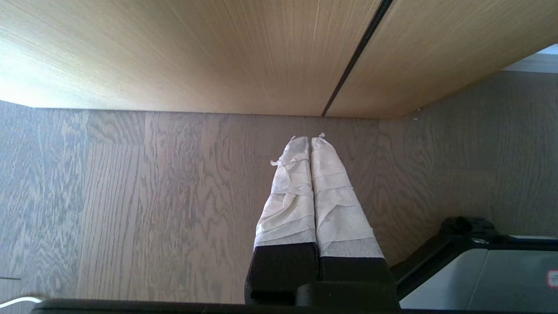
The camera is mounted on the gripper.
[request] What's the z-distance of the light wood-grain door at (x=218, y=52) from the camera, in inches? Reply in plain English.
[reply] The light wood-grain door at (x=218, y=52) lies at roughly 11 inches from the camera.
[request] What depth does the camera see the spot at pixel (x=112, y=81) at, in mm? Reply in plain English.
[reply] The estimated depth of the spot at pixel (x=112, y=81) from the camera is 397 millimetres.
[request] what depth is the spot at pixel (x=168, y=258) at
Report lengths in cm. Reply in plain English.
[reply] Seen from the camera, the spot at pixel (x=168, y=258) lies at a depth of 62 centimetres.
